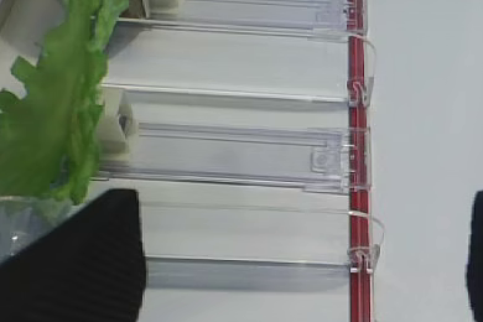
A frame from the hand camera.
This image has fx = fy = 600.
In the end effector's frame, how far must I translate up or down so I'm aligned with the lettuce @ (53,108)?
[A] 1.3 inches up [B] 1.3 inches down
B
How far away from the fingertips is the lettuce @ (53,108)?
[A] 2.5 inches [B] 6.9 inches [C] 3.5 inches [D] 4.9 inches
B
